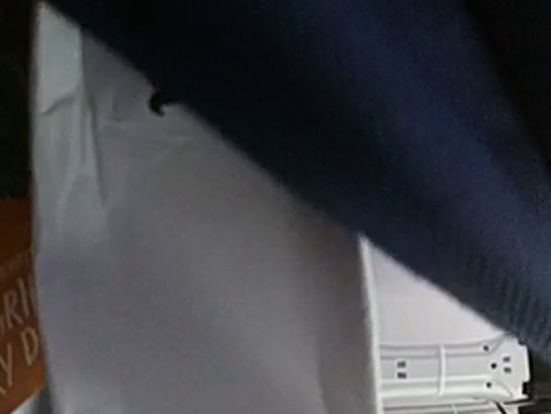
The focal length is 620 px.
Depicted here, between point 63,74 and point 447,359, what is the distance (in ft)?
1.74

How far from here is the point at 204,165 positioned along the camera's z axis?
0.07 metres

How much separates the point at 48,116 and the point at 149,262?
0.89 inches

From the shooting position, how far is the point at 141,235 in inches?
2.89

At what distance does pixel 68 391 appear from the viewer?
0.229 ft

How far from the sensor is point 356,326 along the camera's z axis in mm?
73

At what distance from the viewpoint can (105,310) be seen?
0.236 feet

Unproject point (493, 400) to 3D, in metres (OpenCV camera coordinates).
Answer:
(0.203, 0.181, 0.535)

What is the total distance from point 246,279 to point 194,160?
0.62 inches

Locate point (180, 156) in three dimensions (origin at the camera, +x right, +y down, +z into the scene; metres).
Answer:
(-0.012, -0.006, 0.075)

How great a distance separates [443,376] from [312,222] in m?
0.51

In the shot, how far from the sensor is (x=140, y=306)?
0.07m

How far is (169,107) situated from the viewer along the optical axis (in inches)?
2.96

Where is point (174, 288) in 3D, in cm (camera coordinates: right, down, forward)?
(-1.2, 1.0, 7.3)

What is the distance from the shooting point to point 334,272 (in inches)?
2.91

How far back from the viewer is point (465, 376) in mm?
539
